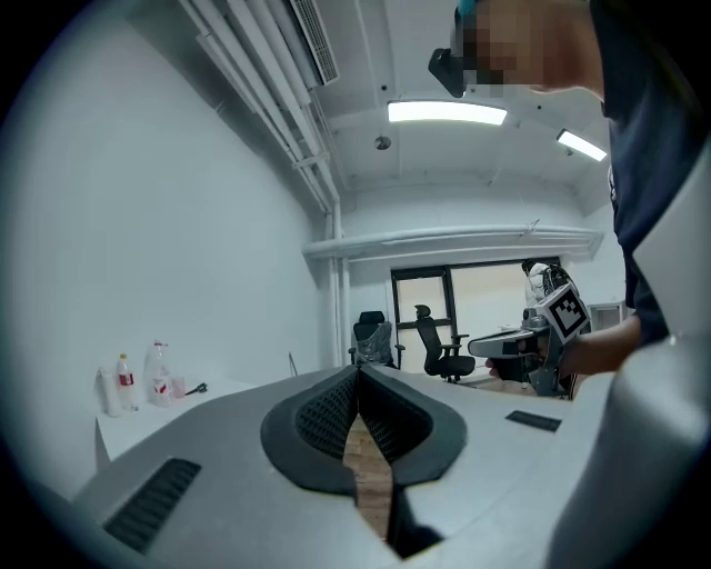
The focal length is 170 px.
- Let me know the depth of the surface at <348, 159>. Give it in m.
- 2.221 metres
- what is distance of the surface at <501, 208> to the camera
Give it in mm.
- 2253 millimetres
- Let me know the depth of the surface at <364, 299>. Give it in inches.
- 97.7 inches
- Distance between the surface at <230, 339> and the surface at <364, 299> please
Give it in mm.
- 1813 millimetres
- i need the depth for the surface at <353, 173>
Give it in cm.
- 251.8 centimetres
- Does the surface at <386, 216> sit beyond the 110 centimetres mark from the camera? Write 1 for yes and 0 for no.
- 1
